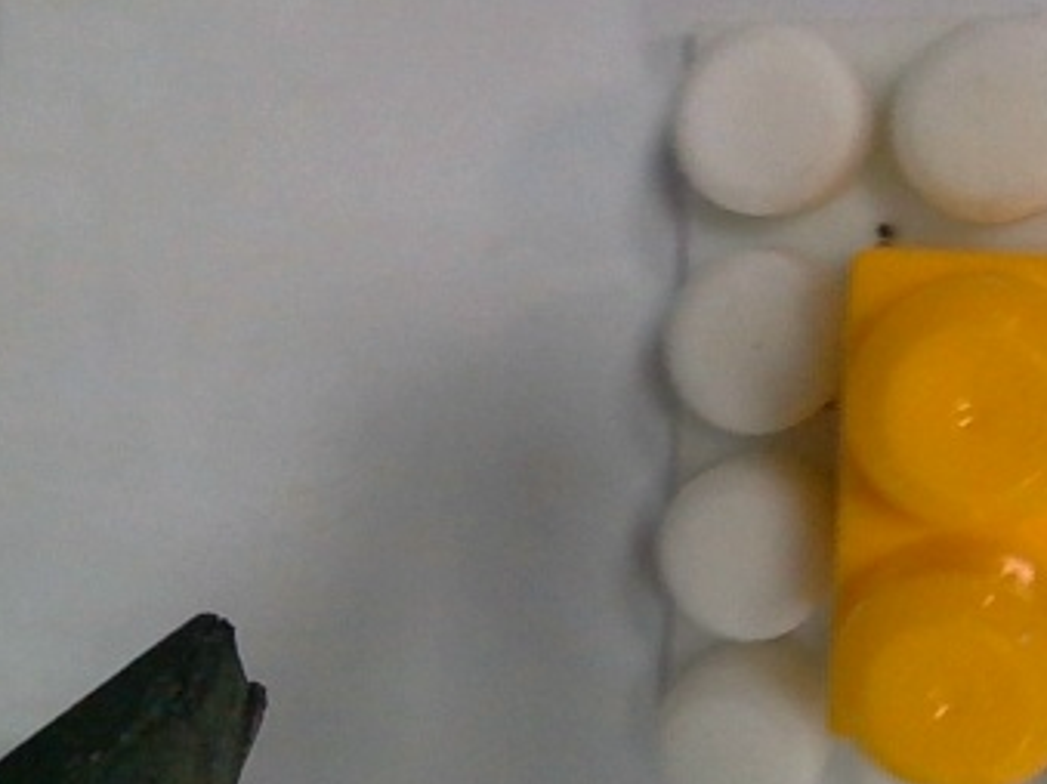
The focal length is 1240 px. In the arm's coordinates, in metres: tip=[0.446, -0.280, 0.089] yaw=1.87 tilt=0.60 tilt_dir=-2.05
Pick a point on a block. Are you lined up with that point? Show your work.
Block: at (968, 517)
Spot straight below the gripper: (885, 559)
Error right in the image: about 0.010 m
Error up in the image: about 0.006 m
Image right, in the arm's axes = (cos(yaw), sin(yaw)) = (cos(1.87), sin(1.87)) = (-0.295, 0.956)
Image up, in the arm's axes = (-sin(yaw), cos(yaw)) = (-0.956, -0.295)
Move = error right * image right + error up * image up = 0.010 * (-0.295, 0.956) + 0.006 * (-0.956, -0.295) = (-0.009, 0.008) m
Goal = tip + move = (0.446, -0.280) + (-0.009, 0.008) = (0.437, -0.272) m
Length of the move = sqrt((-0.009)^2 + 0.008^2) = 0.012 m
Lined up (within 0.02 m)? 0.012 < 0.02, so yes
